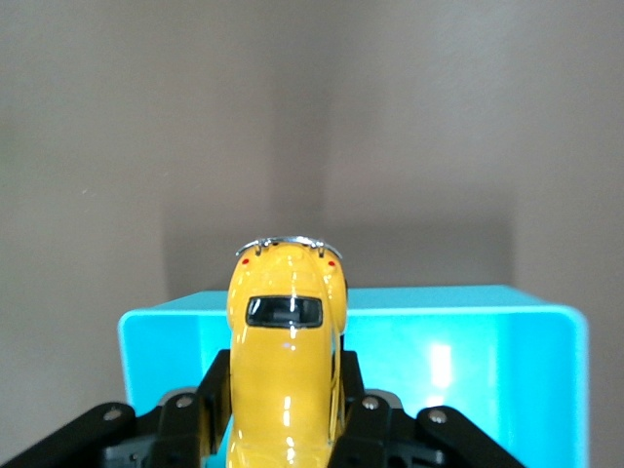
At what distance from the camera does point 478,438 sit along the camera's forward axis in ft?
0.325

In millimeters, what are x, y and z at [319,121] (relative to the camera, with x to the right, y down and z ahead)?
(4, -103, 342)

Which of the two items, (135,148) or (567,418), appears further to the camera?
(135,148)

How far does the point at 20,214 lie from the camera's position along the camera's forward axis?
404 millimetres

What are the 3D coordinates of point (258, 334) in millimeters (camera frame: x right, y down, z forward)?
(-20, 36, 135)

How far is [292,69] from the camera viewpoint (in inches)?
13.42

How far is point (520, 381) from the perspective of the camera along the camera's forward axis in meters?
0.294

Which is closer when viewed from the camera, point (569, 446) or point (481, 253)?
point (569, 446)

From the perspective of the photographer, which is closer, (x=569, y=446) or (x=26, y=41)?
(x=569, y=446)

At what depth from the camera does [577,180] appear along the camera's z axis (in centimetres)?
31.2

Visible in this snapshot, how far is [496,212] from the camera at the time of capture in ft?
1.066

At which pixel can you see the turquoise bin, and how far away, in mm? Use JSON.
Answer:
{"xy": [469, 361], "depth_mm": 334}

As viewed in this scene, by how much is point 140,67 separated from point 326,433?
372 mm

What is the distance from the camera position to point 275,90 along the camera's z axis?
1.133 feet

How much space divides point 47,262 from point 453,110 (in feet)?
1.440

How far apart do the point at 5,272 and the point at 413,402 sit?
1.491 feet

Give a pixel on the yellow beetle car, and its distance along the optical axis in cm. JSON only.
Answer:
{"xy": [284, 361], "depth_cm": 13.2}

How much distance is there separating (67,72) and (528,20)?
1.415 feet

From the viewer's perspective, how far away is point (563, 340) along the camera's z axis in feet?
0.745
